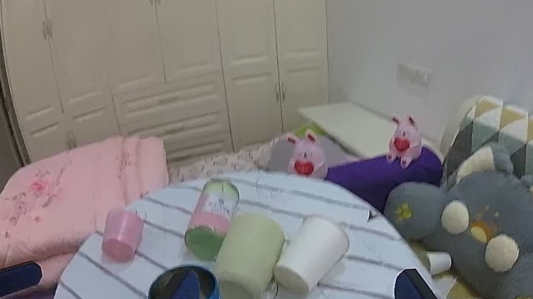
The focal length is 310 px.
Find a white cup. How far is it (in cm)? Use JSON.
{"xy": [321, 242], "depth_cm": 36.5}
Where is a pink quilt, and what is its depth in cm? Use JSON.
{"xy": [58, 199], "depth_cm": 91.0}
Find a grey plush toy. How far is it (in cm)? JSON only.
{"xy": [499, 224], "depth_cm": 64.6}
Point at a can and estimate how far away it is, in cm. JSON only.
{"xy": [209, 224], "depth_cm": 40.1}
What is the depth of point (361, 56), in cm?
170.9
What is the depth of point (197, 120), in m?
2.005
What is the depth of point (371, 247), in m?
0.429
